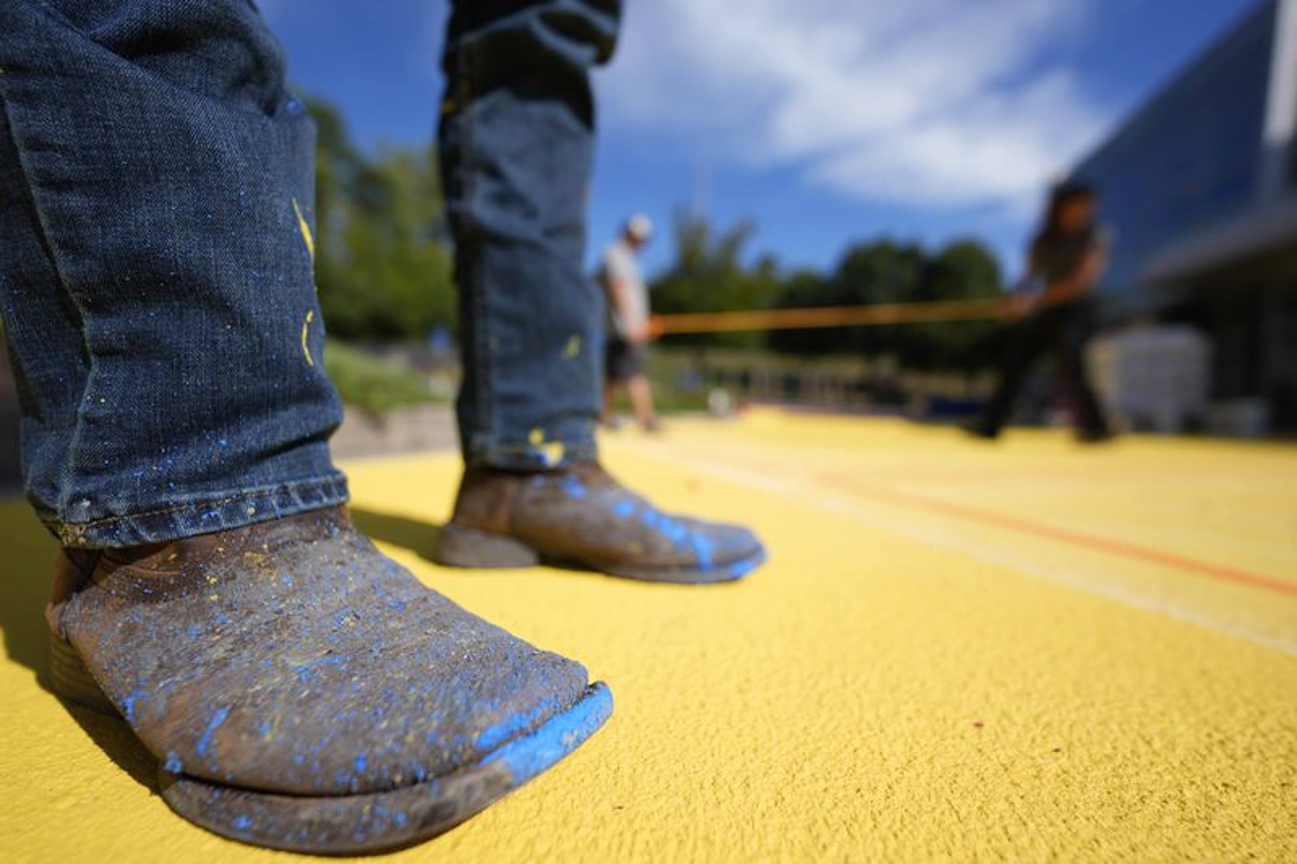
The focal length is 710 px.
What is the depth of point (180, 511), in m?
0.443
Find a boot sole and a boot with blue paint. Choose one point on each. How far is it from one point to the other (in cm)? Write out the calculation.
Boot sole: pixel (352, 809), depth: about 36.1 cm
Boot with blue paint: pixel (310, 683), depth: about 40.4 cm
Offset across the image: about 6.4 cm
Depth offset = 40.4 - 36.1 = 4.3 cm
Total distance = sqrt(offset across the image^2 + depth offset^2) = sqrt(6.4^2 + 4.3^2) = 7.7 cm
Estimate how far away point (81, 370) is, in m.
0.448
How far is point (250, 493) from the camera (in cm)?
46.8
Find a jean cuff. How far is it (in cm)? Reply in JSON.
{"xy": [205, 513], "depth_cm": 45.1}
